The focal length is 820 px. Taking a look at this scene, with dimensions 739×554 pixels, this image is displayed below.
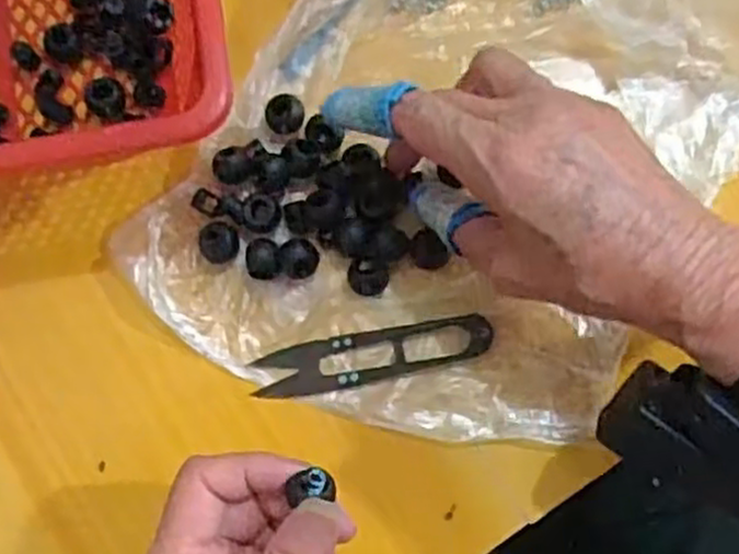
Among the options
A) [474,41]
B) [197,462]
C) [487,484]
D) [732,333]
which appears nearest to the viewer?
[732,333]

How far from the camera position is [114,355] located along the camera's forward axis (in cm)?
35.6

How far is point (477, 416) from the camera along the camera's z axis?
34.4 cm

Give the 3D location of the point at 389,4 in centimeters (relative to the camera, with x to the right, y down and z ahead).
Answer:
(0.9, -12.8, 38.6)

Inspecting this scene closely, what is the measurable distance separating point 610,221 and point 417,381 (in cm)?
11.6

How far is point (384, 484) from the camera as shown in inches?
13.49

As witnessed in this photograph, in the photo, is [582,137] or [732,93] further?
[732,93]

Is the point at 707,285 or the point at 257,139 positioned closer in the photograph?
the point at 707,285

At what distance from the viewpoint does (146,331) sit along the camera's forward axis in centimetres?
35.7

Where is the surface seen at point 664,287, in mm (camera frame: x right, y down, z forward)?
(96, 3, 268)

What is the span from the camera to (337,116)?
1.051ft

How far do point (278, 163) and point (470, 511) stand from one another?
0.550 feet

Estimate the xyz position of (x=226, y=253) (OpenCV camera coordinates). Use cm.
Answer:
(-6.3, -1.0, 35.9)

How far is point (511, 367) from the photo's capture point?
13.65 inches

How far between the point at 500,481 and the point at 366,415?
0.062 meters

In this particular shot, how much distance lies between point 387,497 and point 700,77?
235 mm

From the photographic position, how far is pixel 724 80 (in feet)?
1.223

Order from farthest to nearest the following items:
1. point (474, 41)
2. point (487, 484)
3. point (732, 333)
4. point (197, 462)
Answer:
1. point (474, 41)
2. point (487, 484)
3. point (197, 462)
4. point (732, 333)

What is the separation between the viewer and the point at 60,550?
336 millimetres

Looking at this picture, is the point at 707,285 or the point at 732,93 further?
the point at 732,93

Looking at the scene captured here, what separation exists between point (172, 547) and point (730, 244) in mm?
215

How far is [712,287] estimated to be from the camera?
263mm

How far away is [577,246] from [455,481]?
120 mm
